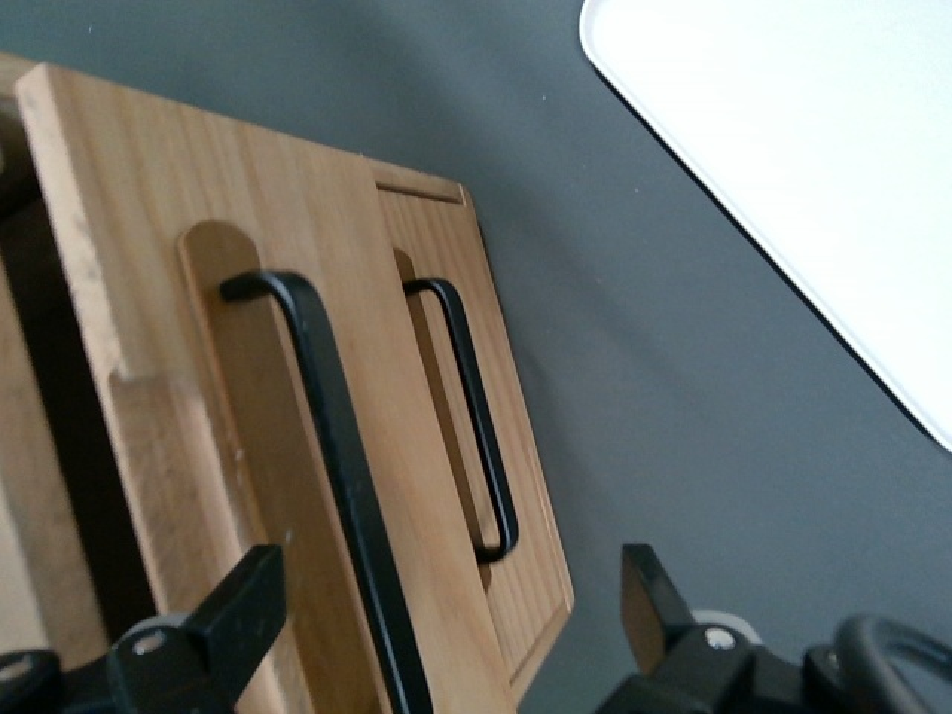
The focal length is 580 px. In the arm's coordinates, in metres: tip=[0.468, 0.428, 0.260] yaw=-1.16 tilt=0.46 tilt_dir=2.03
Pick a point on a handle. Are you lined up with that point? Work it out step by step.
Handle: pixel (448, 296)
Going straight down, the gripper lands at: (649, 375)
Error right in the image ≈ -0.088 m
Error up in the image ≈ 0.062 m
Image right, in the arm's axes = (cos(yaw), sin(yaw)) = (cos(-1.16), sin(-1.16)) = (0.399, -0.917)
Image up, in the arm's axes = (-sin(yaw), cos(yaw)) = (0.917, 0.399)
Move = error right * image right + error up * image up = -0.088 * (0.399, -0.917) + 0.062 * (0.917, 0.399) = (0.022, 0.105) m
New position = tip + move = (0.468, 0.428) + (0.022, 0.105) = (0.490, 0.533) m
Distance to move = sqrt(0.022^2 + 0.105^2) = 0.107 m
Lined up (within 0.02 m)? 0.107 >= 0.02, so no
